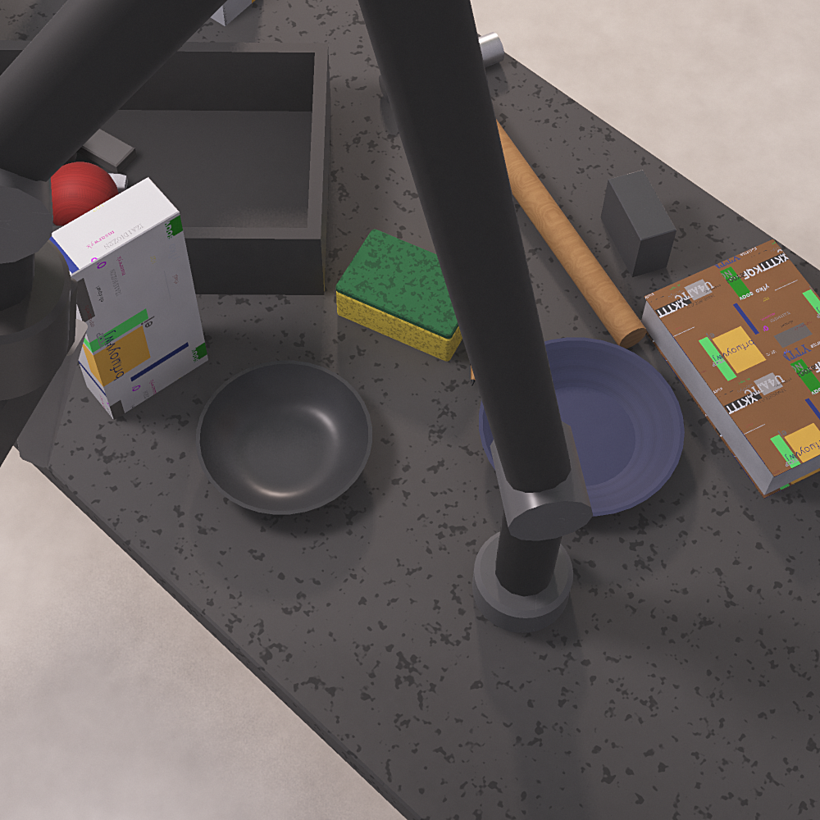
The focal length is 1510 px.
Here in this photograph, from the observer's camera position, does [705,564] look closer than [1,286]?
No

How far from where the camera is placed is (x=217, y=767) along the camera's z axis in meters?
1.686

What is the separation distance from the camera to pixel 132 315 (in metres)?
1.064

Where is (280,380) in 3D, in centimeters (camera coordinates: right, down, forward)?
(-9.8, -2.2, 114.9)

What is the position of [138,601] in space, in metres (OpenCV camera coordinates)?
(-0.321, 0.227, 1.785)

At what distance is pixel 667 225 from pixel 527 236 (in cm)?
11.9

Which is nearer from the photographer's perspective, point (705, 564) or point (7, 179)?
point (7, 179)

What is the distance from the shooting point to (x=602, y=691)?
104.5 centimetres

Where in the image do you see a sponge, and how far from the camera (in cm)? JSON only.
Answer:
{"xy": [399, 295], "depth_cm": 116.2}

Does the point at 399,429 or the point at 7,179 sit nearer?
the point at 7,179

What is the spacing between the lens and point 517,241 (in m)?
0.695

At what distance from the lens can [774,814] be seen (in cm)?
100.4

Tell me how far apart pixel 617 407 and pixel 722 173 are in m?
1.058

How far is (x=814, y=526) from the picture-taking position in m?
1.111

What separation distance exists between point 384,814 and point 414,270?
73.9 centimetres

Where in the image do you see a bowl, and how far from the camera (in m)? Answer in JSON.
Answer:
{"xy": [284, 437], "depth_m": 1.138}

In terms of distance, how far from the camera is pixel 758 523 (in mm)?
1111

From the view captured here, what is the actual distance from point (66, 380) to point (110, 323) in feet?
0.775

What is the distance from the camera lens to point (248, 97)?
128.6cm
